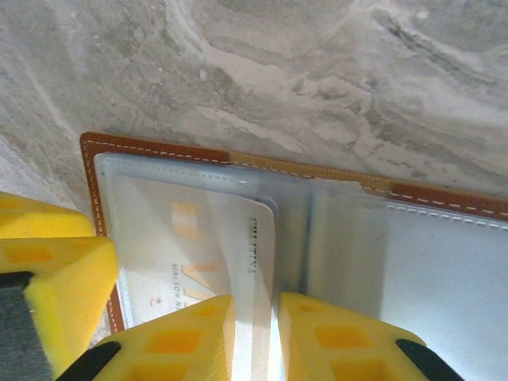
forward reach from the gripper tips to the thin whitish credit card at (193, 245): 11 millimetres
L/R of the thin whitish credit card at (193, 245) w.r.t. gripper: left
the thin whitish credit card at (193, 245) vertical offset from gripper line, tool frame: up by 15 millimetres
